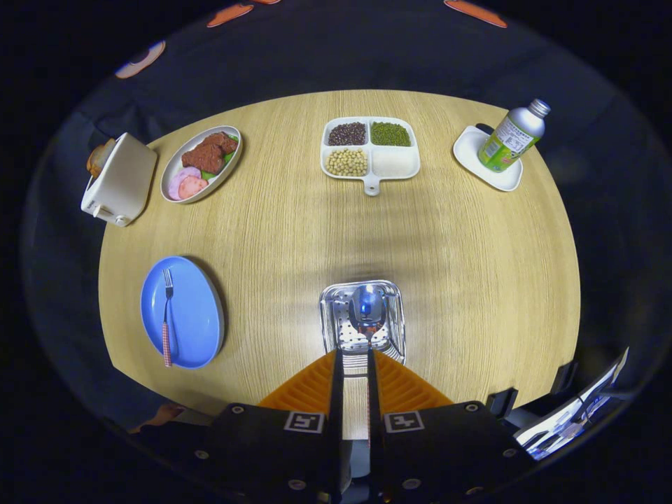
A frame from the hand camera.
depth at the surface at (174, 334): 299 mm
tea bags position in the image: Not visible
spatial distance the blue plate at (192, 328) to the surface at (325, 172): 348 mm
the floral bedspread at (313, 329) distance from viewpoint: Can't see any floral bedspread
